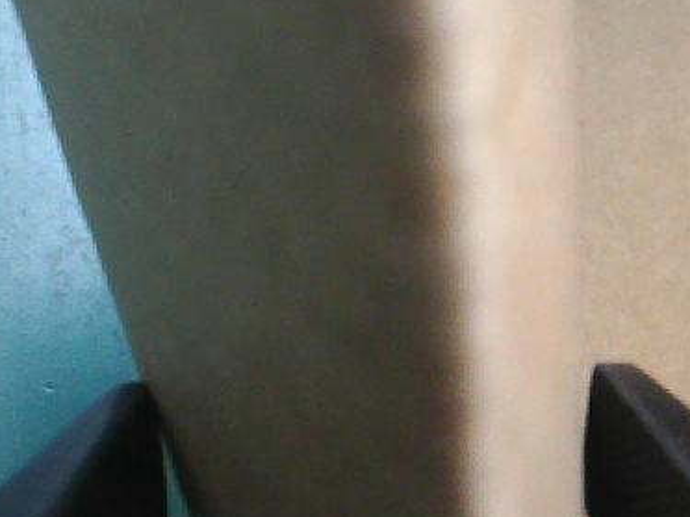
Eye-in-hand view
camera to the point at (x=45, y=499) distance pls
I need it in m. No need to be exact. 0.09 metres
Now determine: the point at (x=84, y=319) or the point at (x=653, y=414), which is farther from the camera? The point at (x=84, y=319)
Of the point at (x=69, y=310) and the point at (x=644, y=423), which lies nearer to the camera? The point at (x=644, y=423)
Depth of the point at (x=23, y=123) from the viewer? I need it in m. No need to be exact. 0.31 metres
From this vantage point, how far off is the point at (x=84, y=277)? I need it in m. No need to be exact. 0.31 metres
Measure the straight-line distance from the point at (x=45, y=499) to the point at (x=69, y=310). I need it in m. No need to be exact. 0.23 metres
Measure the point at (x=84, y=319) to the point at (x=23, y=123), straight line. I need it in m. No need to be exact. 0.07 metres
